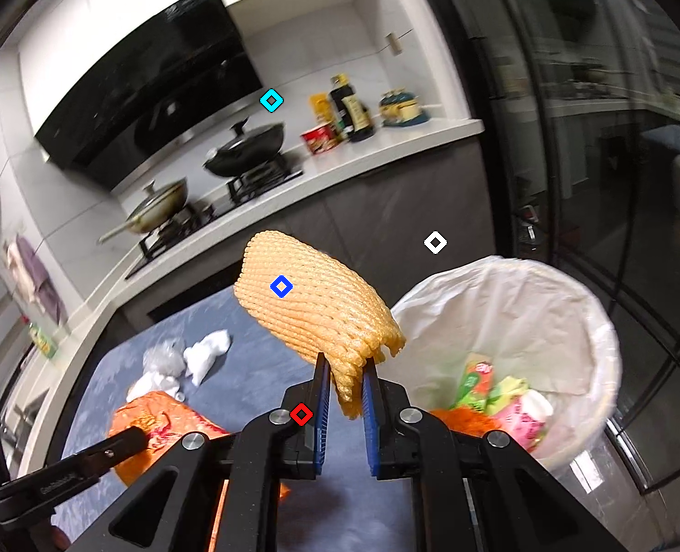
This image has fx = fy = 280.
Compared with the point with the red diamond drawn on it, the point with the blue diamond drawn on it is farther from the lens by 7 cm.
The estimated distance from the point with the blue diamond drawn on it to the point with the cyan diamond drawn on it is 123 cm.
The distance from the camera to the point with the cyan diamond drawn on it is 106 cm.
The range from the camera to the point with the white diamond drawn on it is 88 cm.
